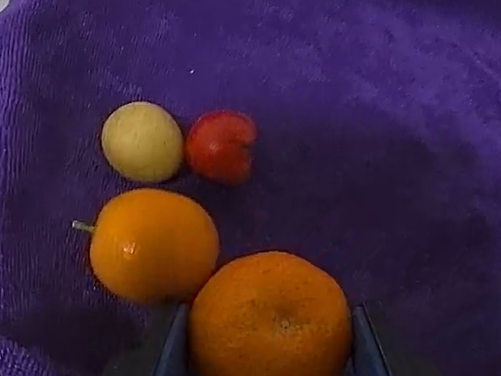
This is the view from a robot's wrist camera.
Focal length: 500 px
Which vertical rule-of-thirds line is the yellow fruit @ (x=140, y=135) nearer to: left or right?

Left

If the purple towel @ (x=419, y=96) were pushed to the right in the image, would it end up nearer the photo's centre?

No

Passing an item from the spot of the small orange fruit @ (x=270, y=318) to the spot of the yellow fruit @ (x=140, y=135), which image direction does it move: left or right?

Left

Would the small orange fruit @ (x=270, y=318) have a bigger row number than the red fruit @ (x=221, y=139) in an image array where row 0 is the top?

Yes

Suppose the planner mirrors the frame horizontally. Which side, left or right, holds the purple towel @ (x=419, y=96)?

Left

